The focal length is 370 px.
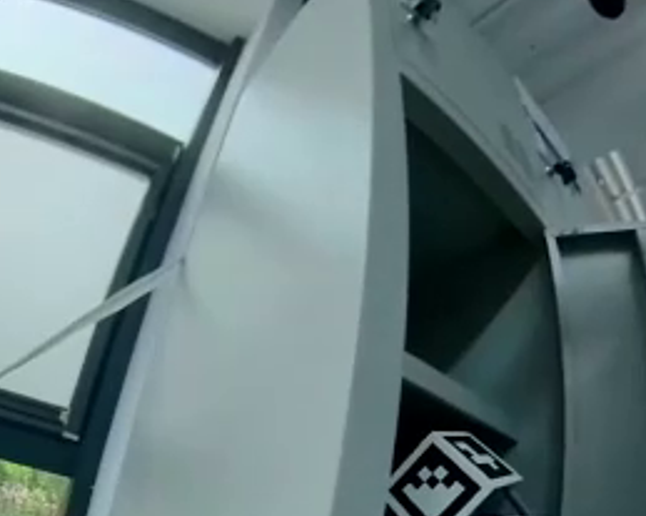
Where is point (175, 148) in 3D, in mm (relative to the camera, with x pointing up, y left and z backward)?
(324, 387, -1047)

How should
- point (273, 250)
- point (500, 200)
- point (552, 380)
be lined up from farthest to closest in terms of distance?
point (500, 200) > point (552, 380) > point (273, 250)

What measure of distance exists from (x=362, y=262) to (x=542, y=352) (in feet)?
0.994

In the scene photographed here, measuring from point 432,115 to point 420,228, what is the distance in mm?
155

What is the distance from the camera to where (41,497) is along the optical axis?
0.514 metres

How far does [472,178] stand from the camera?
1.287ft

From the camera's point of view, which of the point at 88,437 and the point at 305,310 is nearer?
the point at 305,310

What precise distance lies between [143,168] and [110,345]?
1.760 ft

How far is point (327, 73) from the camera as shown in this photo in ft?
1.243

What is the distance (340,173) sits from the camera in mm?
254

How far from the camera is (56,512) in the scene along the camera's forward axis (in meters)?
0.509

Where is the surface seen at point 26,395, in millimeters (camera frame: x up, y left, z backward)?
(-241, 595, -574)

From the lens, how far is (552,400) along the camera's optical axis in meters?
0.351

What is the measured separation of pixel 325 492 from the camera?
12.5cm

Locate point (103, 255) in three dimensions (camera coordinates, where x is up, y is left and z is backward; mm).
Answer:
(36, 526, -850)

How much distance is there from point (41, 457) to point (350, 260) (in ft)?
2.348

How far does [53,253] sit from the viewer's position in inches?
30.49

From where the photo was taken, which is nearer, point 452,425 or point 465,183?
point 452,425

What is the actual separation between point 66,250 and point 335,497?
920 mm

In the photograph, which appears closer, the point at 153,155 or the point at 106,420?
the point at 106,420

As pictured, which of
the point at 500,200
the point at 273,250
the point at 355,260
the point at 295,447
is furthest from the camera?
the point at 500,200

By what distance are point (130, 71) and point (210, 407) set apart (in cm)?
127.0

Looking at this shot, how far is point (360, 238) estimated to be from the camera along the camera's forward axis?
7.82 inches
